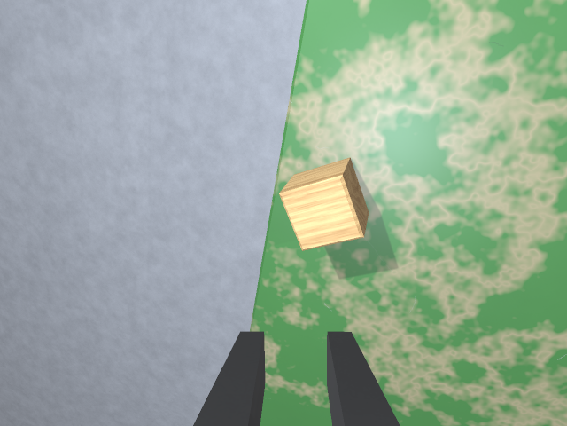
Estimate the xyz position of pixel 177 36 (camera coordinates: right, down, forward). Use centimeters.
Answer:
(-31.6, -52.5, 114.2)

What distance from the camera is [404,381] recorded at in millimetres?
271

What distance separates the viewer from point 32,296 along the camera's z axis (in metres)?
1.837

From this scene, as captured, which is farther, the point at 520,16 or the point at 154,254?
the point at 154,254

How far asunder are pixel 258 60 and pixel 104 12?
51.0 centimetres

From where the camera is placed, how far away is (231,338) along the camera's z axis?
1.582 metres

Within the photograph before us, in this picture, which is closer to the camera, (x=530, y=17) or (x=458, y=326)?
(x=530, y=17)

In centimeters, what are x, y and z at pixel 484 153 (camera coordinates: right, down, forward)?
(10.4, -3.1, 19.8)

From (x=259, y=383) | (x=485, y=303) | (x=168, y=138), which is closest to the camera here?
(x=259, y=383)

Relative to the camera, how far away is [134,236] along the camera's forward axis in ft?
4.938

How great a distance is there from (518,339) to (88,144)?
147.1 cm

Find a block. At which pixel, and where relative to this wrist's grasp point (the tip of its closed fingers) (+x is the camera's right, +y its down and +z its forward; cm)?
[326, 205], offset (1.8, -4.5, 8.5)

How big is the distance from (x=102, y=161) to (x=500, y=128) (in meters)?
1.444

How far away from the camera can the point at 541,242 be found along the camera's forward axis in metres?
0.208

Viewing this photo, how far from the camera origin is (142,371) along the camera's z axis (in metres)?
1.834

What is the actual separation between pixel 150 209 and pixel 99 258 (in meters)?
0.387

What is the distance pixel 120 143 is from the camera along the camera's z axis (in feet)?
4.422

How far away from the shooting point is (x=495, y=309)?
9.08 inches
